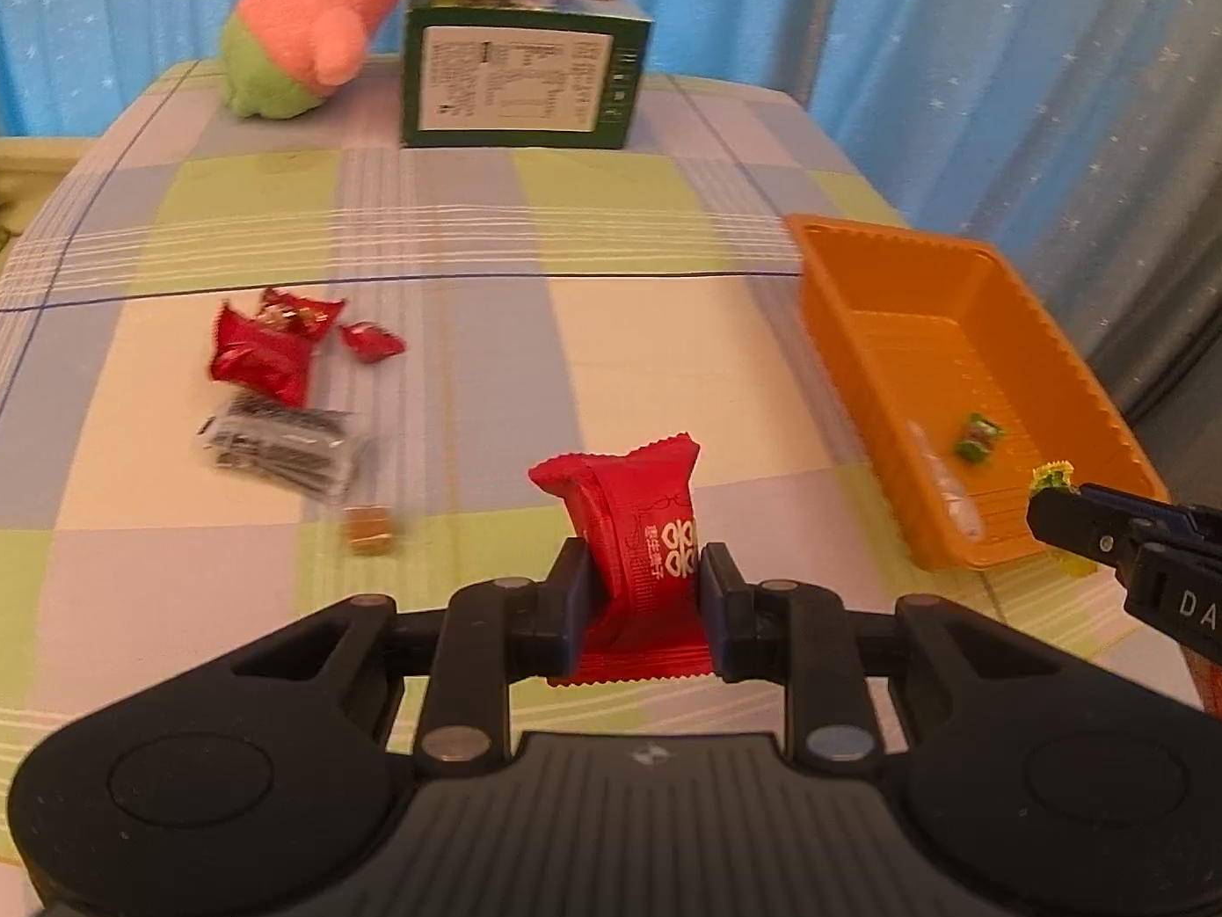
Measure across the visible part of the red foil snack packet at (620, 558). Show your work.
Real span ≈ 5.5 cm
Edge pixels: (614, 454), (628, 681)
Span in pixels = √((628 − 614)² + (681 − 454)²) = 227 px
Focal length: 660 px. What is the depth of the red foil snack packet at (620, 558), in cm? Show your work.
Distance from the camera = focal length × real span ÷ span in pixels = 660 × 5.5 ÷ 227 = 16.0 cm
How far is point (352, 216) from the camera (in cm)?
43.2
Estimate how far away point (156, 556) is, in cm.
24.6
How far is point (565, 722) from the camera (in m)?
0.255
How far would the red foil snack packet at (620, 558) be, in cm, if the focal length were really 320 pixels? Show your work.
Distance from the camera = focal length × real span ÷ span in pixels = 320 × 5.5 ÷ 227 = 7.8 cm
